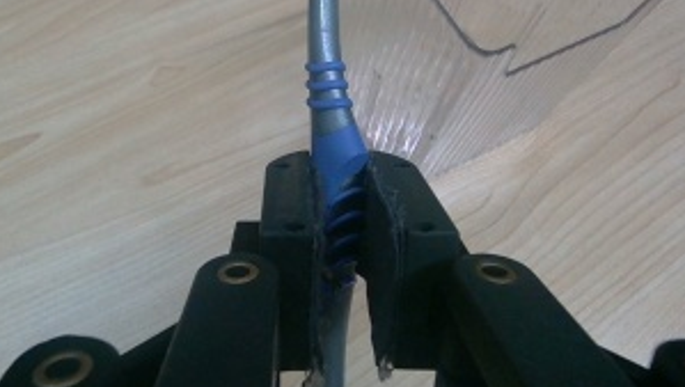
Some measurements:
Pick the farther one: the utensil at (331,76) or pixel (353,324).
Pixel (353,324).

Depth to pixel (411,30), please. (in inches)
7.4 in.

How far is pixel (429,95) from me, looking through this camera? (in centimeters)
19.8 cm.

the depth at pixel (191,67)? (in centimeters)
27.5 cm.

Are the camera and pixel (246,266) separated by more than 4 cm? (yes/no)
Yes.

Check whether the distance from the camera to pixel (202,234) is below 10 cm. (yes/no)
No.

